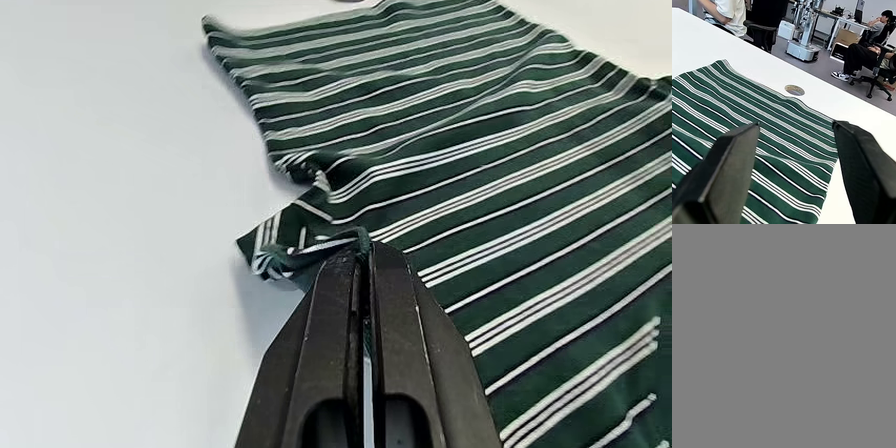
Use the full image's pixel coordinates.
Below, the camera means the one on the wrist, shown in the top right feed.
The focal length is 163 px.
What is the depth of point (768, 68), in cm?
44.6
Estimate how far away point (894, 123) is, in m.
0.396
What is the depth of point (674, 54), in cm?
36.7
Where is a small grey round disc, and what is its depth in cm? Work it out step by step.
Pixel: (795, 90)
Endpoints: (784, 86), (804, 93)
Apparent size = √((804 − 784)² + (93 − 86)²) = 21 px
Physical size ≈ 5.0 cm
Depth = focal length × physical size / apparent size = 163 × 5.0 / 21 = 38.8 cm
